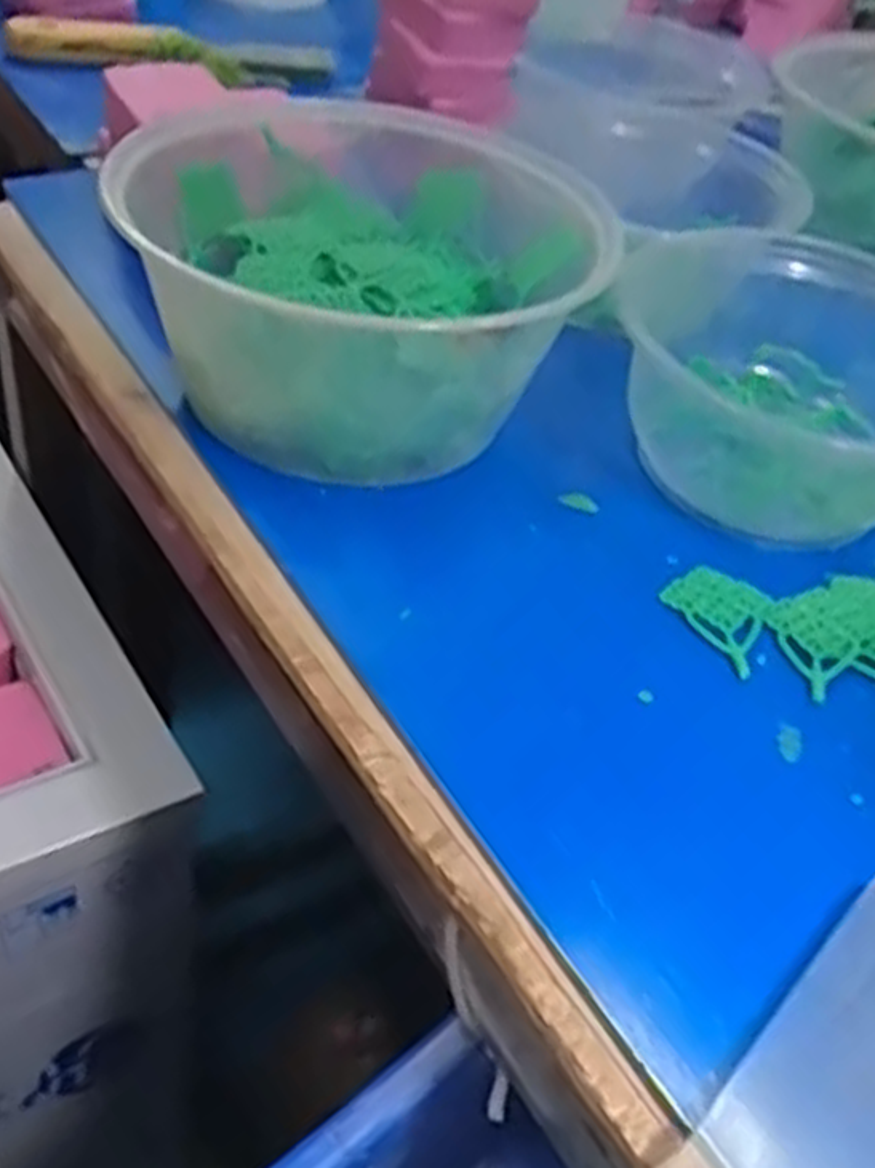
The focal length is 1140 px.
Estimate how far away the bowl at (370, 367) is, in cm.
41.2
